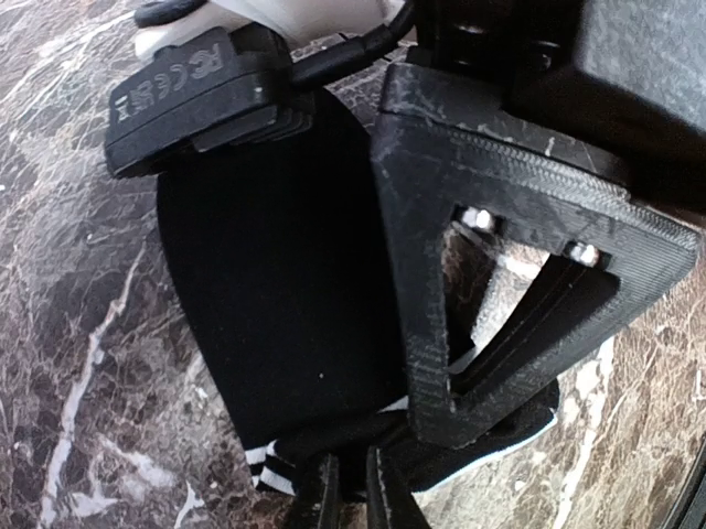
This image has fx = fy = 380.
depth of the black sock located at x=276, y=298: 0.107 m
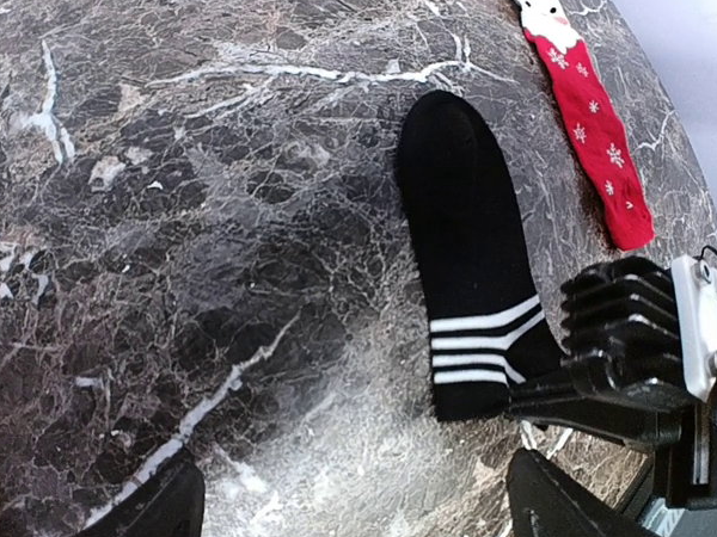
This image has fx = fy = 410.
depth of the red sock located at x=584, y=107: 0.269 m
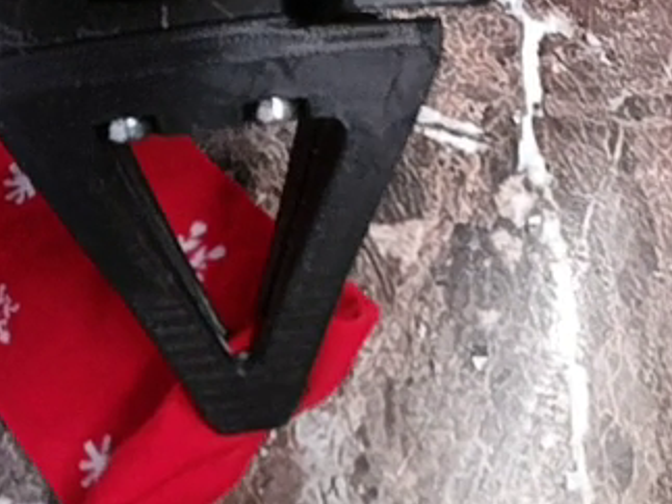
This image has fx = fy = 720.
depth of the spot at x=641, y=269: 0.186 m
